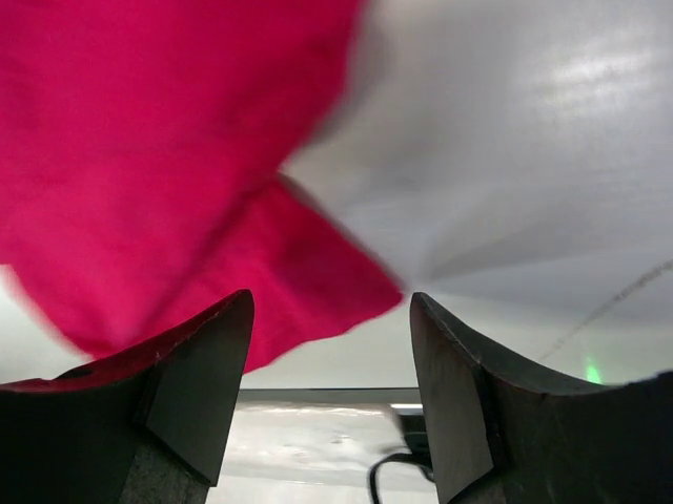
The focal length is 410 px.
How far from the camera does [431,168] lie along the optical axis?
0.405ft

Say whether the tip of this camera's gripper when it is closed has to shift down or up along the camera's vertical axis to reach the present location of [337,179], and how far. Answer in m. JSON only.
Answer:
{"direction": "up", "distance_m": 0.041}

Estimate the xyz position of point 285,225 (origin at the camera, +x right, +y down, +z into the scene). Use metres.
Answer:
(-0.021, -0.008, 0.146)

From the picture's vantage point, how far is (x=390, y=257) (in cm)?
15.1

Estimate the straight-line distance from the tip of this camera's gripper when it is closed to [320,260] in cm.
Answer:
1.6

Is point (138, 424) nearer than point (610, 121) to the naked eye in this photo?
Yes

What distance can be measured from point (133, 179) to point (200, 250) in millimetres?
35

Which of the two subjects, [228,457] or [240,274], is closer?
[240,274]

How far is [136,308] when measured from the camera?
0.625 feet

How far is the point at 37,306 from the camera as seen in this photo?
0.204 metres

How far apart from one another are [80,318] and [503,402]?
214 mm

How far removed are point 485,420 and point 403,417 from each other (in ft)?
0.549

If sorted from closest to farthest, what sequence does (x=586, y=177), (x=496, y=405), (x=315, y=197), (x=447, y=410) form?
(x=496, y=405) → (x=447, y=410) → (x=586, y=177) → (x=315, y=197)

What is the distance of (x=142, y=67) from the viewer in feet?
0.374

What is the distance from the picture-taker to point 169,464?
0.266 ft

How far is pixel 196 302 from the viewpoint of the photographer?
18.7 cm

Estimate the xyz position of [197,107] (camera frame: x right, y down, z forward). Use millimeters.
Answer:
(-43, -41, 119)

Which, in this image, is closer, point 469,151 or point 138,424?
point 138,424

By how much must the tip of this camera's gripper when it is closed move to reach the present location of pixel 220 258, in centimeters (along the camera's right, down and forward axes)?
(-4.4, -1.5, 1.4)

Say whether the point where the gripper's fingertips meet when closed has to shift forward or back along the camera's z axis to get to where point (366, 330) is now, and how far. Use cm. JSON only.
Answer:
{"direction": "forward", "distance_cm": 3.4}

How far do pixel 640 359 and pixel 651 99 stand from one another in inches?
4.39

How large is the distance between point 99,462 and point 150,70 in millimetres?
99

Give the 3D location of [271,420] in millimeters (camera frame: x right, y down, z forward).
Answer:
(-46, 107, 256)

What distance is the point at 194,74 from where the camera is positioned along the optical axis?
113 millimetres

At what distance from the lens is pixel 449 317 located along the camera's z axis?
0.115 meters

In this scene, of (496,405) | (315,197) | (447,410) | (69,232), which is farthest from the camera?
(69,232)

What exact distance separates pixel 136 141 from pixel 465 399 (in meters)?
0.121
